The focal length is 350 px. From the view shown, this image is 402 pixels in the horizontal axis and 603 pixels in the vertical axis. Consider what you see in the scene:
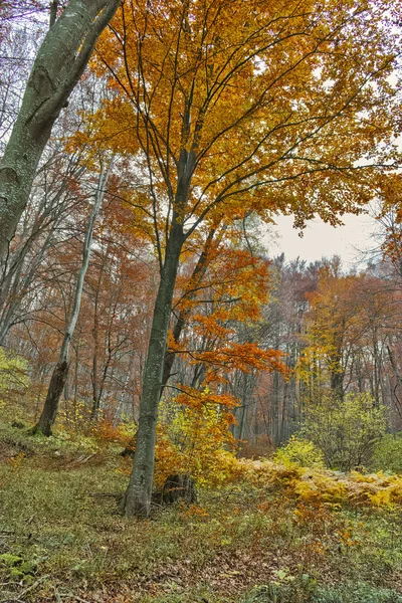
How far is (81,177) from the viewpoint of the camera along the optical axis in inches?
405

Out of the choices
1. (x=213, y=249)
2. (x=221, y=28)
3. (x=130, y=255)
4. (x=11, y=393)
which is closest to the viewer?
(x=221, y=28)

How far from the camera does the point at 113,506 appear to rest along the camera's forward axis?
15.6 ft

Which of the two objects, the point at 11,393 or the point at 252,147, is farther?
the point at 11,393

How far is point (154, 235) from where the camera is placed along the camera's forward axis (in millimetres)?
7492

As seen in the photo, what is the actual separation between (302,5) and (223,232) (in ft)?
16.4

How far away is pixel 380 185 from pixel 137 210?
4.30 meters

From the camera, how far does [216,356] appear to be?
532 cm

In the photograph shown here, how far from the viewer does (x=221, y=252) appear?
24.8 ft

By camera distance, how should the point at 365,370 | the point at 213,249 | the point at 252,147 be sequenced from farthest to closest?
the point at 365,370, the point at 213,249, the point at 252,147

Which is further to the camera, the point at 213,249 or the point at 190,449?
the point at 213,249

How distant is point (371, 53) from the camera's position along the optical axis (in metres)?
4.86

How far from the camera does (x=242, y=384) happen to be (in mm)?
19422

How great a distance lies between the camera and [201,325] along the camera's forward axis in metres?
7.20

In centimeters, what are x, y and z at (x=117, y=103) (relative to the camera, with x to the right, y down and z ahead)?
(-133, -315, 562)

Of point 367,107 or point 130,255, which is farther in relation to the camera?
point 130,255

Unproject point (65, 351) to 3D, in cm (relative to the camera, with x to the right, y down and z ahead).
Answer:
(-360, 132, 944)

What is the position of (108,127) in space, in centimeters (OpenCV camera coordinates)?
(-151, -282, 574)

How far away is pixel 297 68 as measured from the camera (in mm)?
4926

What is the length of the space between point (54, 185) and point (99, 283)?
3742 millimetres

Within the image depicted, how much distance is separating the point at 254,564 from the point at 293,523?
5.17 feet

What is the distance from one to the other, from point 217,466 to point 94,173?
947 cm

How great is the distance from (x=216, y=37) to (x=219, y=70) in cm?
37
